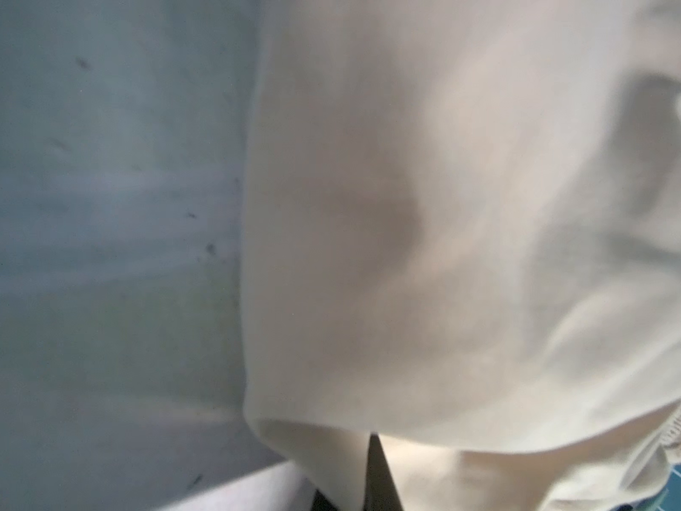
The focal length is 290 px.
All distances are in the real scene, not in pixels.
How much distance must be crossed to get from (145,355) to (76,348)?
1.1 cm

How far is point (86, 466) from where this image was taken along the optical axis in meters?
0.06

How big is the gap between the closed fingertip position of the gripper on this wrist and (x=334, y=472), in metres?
0.02

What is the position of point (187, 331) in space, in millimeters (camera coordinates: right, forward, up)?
(-34, 65, -16)

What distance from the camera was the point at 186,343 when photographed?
0.216ft

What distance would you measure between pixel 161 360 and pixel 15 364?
2.2 cm

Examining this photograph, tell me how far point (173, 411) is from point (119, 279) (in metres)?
0.03

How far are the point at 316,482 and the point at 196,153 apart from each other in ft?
0.24

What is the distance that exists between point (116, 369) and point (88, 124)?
0.04 meters

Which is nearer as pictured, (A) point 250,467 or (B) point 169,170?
(B) point 169,170

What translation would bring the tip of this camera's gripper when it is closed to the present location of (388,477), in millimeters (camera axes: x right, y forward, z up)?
(9, -23, 6)

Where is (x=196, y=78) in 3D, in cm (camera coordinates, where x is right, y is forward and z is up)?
(-2.6, 5.4, 2.9)

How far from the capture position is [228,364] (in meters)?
0.07

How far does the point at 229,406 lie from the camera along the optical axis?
7.5 cm

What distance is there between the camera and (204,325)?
2.62 inches

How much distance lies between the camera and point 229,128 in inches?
2.30

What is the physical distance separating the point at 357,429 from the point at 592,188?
0.272 ft

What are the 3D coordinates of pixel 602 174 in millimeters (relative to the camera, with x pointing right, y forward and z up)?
(59, 63, 17)

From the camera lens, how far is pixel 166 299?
6.1 centimetres

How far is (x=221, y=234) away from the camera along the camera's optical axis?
0.206ft

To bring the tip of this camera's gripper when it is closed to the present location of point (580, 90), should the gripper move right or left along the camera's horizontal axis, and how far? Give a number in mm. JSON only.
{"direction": "right", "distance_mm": 47}

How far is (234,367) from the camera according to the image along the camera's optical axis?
0.07 m

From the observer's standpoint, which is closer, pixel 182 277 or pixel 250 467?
pixel 182 277
